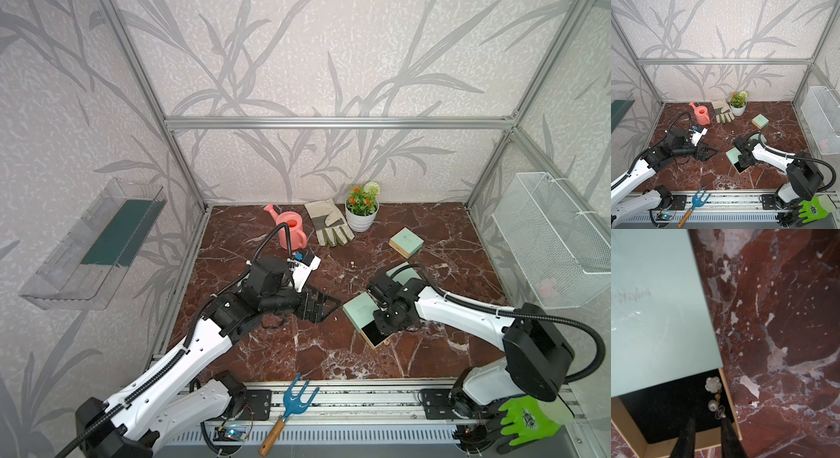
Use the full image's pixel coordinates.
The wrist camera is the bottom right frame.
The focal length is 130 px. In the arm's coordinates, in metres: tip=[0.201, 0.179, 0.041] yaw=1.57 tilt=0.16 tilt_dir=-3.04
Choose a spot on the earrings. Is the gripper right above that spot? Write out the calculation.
Earrings: at (713, 390)
Going straight down, the gripper lands at: (708, 409)
Offset right in the picture ≈ 0.004 m
Offset up in the picture ≈ 0.019 m
Picture right, in the arm's axes = (cos(yaw), sin(yaw)) = (cos(1.57), sin(1.57)) = (0.001, 1.000)
Picture up, in the arm's axes = (-sin(yaw), cos(yaw)) = (-1.000, 0.001)
Move = offset right × picture right + offset up × picture up = 0.004 × (0.001, 1.000) + 0.019 × (-1.000, 0.001) = (-0.019, 0.004) m
New position = tip + move = (0.201, 0.179) + (-0.019, 0.004) = (0.182, 0.183) m
Length of the move = √((-0.019)² + 0.004²) = 0.019 m
Lined up (within 0.02 m)? 0.019 < 0.02, so yes
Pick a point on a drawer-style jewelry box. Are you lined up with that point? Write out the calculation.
Drawer-style jewelry box: at (619, 309)
Going straight down, the gripper lands at: (708, 409)
Offset right in the picture ≈ -0.046 m
Offset up in the picture ≈ 0.073 m
Picture right, in the arm's axes = (cos(yaw), sin(yaw)) = (cos(1.57), sin(1.57)) = (0.001, 1.000)
Picture up, in the arm's axes = (-sin(yaw), cos(yaw)) = (-1.000, 0.001)
Move = offset right × picture right + offset up × picture up = -0.046 × (0.001, 1.000) + 0.073 × (-1.000, 0.001) = (-0.073, -0.046) m
New position = tip + move = (0.201, 0.179) + (-0.073, -0.046) = (0.128, 0.133) m
Length of the move = √((-0.073)² + (-0.046)²) = 0.086 m
Lined up (within 0.02 m)? 0.086 ≥ 0.02, so no
